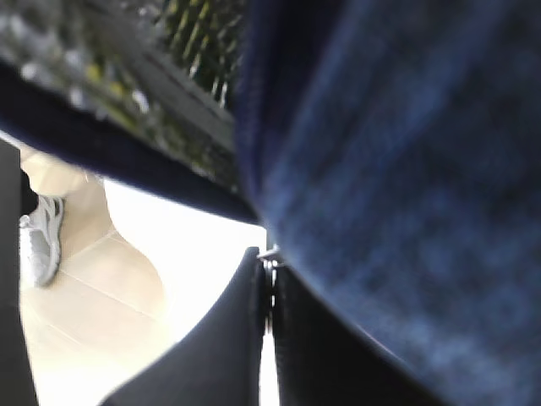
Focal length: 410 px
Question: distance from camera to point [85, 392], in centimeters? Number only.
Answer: 104.9

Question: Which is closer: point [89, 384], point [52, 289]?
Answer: point [89, 384]

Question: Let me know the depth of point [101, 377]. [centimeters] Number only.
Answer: 104.2

